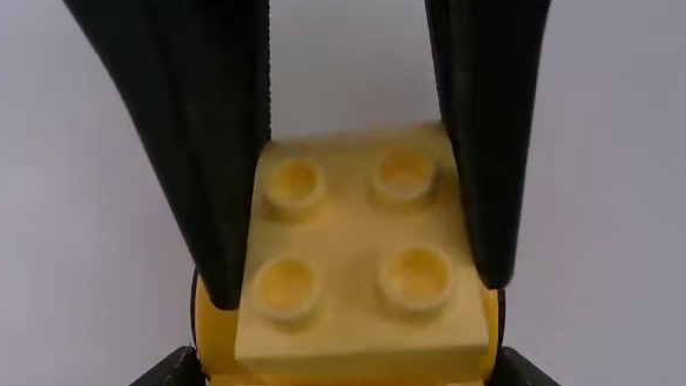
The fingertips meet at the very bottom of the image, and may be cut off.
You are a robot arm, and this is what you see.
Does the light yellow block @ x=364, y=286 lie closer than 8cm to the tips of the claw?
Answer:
yes
